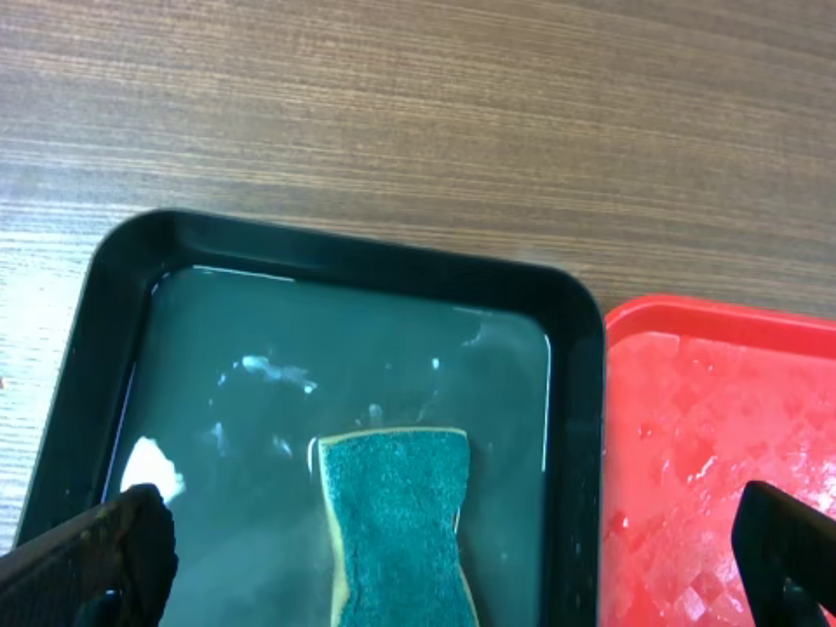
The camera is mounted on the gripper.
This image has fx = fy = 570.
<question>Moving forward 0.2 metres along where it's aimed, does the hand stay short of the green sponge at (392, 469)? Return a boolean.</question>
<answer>False</answer>
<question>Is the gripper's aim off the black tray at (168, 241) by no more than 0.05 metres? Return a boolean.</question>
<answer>False</answer>
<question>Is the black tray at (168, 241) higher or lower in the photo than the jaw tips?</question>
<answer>Higher.</answer>
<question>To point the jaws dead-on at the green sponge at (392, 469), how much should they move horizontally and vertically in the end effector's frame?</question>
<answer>0.021 metres to the left, 0.065 metres down.</answer>
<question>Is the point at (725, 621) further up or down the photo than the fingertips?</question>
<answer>Down.</answer>
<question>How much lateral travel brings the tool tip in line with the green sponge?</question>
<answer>0.021 metres to the left.</answer>
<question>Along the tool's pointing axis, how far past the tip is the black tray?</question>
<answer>0.133 metres.</answer>
